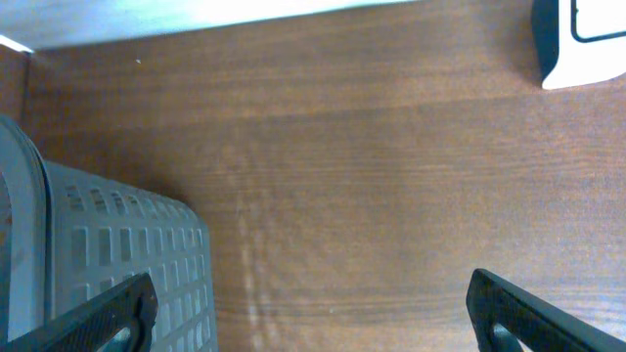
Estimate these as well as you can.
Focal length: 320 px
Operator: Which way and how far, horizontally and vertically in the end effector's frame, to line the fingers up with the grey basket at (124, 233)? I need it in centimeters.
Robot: The gripper should go 15.7 centimeters to the left and 8.5 centimeters down.
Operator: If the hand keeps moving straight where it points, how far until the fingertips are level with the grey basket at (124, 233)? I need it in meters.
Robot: 0.143 meters or so.
